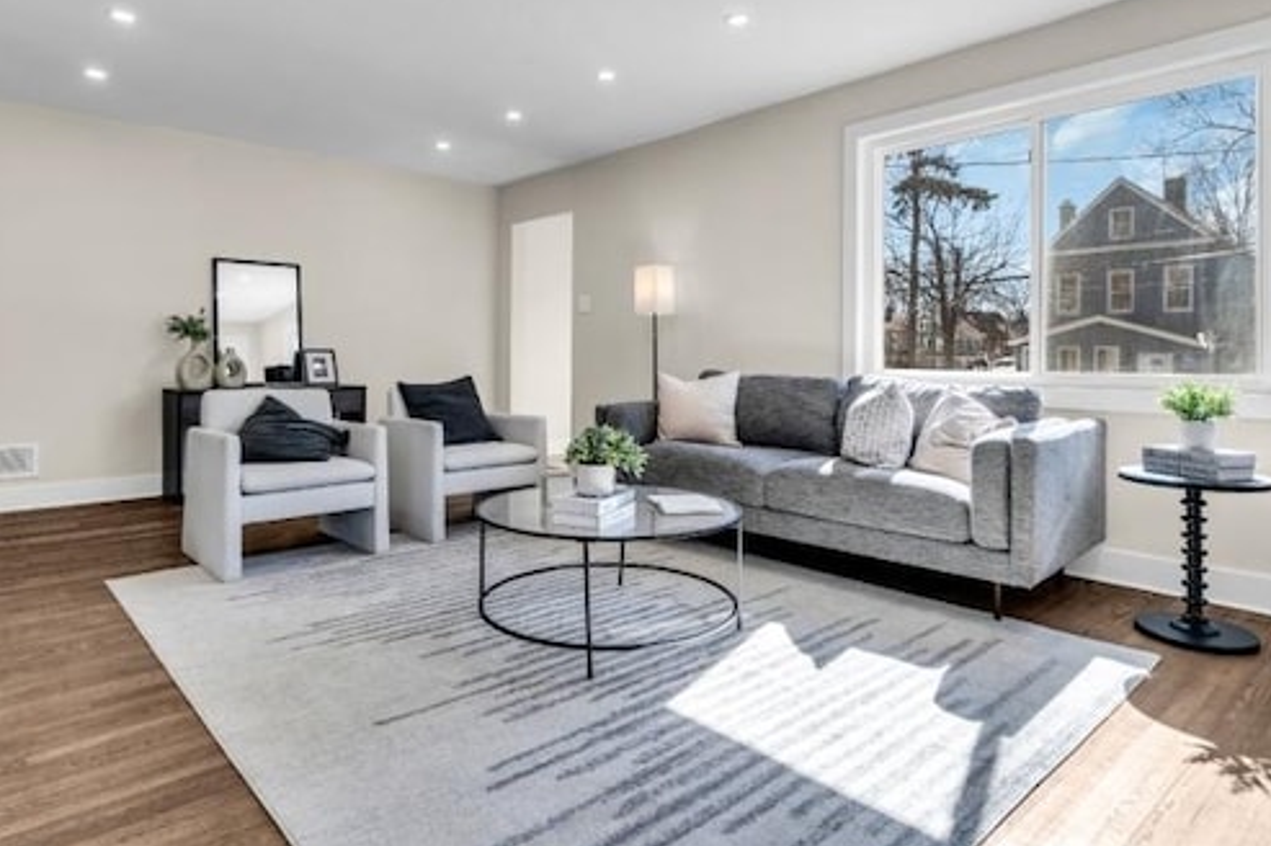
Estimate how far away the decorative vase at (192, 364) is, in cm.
527.3
